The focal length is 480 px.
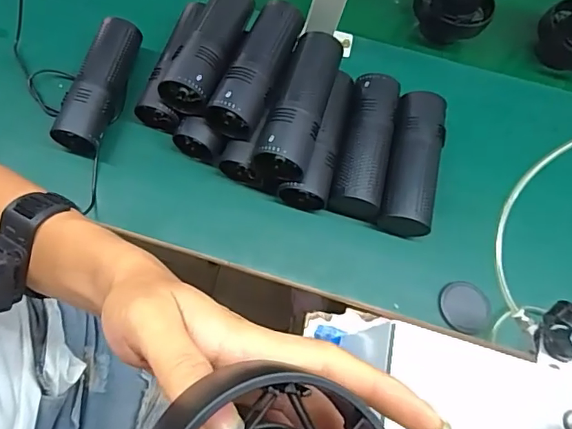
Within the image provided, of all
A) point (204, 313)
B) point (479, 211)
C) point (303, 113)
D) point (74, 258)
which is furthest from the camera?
point (479, 211)

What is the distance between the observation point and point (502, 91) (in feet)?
2.208

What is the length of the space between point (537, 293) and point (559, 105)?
0.857 feet

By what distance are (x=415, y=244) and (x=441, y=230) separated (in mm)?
32

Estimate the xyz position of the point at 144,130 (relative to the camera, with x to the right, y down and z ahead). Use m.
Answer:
(-0.173, -0.103, 0.560)

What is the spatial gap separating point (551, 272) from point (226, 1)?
471 mm

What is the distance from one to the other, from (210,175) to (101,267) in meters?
0.303

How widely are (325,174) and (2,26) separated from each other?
46.5cm

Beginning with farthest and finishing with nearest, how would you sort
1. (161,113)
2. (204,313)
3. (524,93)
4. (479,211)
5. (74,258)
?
(524,93) → (479,211) → (161,113) → (74,258) → (204,313)

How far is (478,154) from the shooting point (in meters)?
0.637

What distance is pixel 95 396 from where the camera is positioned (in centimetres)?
43.0

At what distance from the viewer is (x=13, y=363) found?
1.252 feet

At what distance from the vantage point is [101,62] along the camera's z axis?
1.702 feet

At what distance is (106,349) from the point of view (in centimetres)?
44.4

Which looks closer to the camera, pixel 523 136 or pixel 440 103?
pixel 440 103

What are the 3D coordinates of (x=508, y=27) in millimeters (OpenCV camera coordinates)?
(333, -289, 751)

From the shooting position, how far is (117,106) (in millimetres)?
562

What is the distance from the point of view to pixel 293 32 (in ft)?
1.790

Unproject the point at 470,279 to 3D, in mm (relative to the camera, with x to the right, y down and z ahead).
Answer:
(190, 63, 559)

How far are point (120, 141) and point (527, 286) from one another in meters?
0.478

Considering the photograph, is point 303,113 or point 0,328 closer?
point 0,328

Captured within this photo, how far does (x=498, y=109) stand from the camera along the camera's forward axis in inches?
26.10

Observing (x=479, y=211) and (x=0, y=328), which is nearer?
(x=0, y=328)
